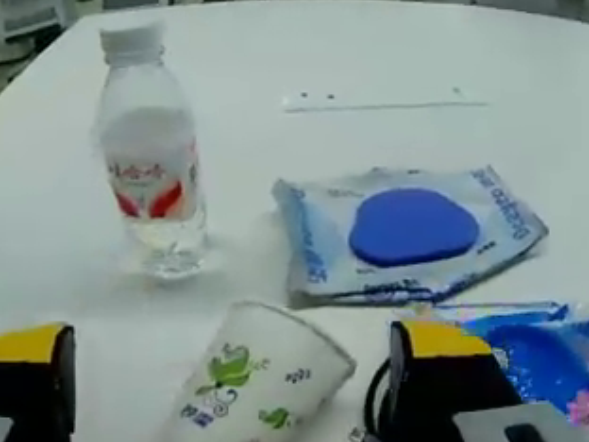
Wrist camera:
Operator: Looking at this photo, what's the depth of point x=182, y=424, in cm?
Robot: I'd estimate 15.6 cm.
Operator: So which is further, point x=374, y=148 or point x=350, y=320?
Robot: Point x=374, y=148 lies farther out.
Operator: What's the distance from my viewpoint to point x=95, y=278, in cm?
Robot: Around 27.2 cm.
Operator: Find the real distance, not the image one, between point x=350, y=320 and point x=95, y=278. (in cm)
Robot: I'd say 18.6 cm.
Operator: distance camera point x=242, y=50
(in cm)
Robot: Close to 61.3 cm.
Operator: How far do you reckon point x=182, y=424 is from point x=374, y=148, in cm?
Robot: Estimated: 33.1 cm.
